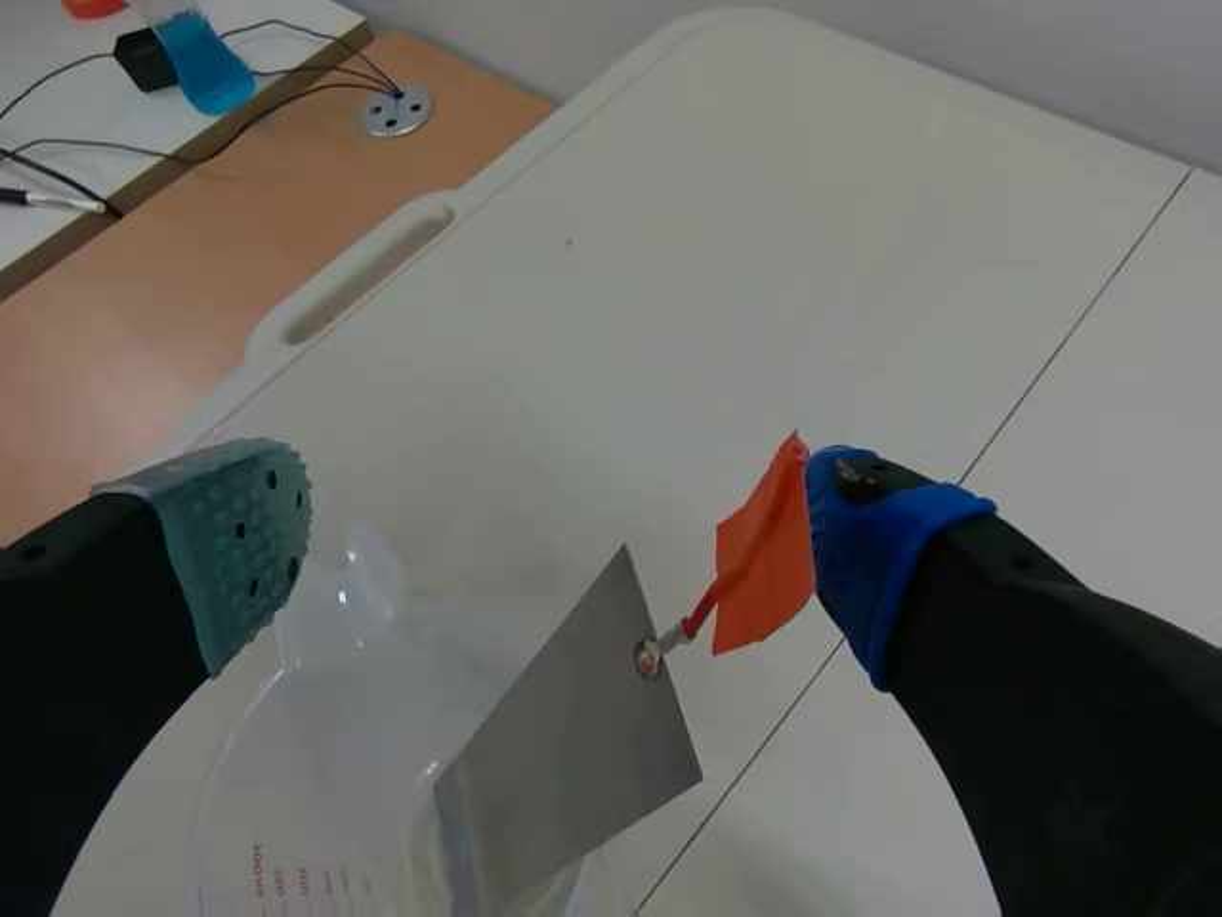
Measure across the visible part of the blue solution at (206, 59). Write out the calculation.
True size ≈ 5.7 cm
Opposite edges: (179, 78), (227, 46)
Size in pixels = √((227 − 179)² + (78 − 46)²) = 58 px
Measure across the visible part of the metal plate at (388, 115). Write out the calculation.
True size ≈ 7.1 cm
Opposite edges: (362, 119), (432, 104)
Size in pixels = √((432 − 362)² + (119 − 104)²) = 72 px
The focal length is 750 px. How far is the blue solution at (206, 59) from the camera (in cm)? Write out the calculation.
Distance from the camera = focal length × true size ÷ size in pixels = 750 × 5.7 ÷ 58 = 73.7 cm
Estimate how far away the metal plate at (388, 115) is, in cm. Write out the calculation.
Distance from the camera = focal length × true size ÷ size in pixels = 750 × 7.1 ÷ 72 = 74.0 cm
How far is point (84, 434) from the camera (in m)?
0.599
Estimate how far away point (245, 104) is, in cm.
76.7
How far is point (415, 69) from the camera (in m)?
0.780
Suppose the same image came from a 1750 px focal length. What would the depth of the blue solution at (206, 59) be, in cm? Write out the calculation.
Distance from the camera = focal length × true size ÷ size in pixels = 1750 × 5.7 ÷ 58 = 172.0 cm
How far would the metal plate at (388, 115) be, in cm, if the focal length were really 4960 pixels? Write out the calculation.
Distance from the camera = focal length × true size ÷ size in pixels = 4960 × 7.1 ÷ 72 = 489.1 cm
